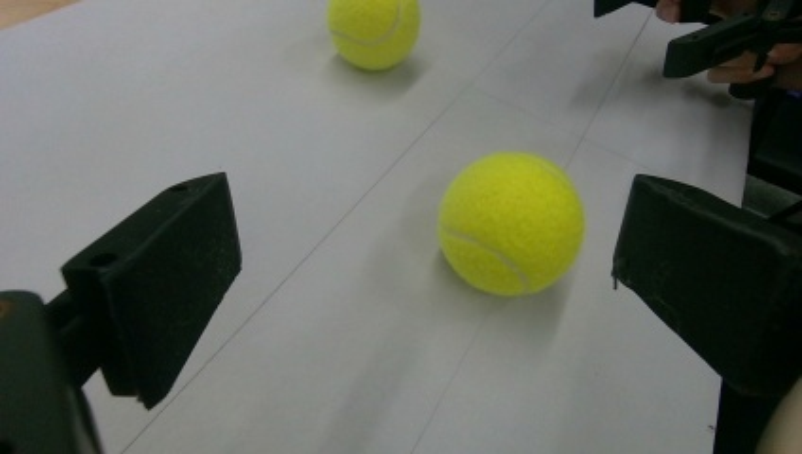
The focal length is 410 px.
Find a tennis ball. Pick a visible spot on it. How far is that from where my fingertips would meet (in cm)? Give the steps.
Where the fingertips would meet: at (418, 209), depth: about 10.8 cm
Tennis ball: at (511, 222), depth: about 16.5 cm
Forward = object depth - fingertip depth = 16.5 - 10.8 = 5.7 cm
Right of the fingertips: about 4.0 cm
Down from the fingertips: about 0.3 cm
Distance = sqrt(forward^2 + right^2 + down^2) = sqrt(5.7^2 + 4.0^2 + 0.3^2) = 7.0 cm
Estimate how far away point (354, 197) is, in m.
0.237
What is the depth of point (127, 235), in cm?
6.8
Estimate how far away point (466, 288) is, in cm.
21.0
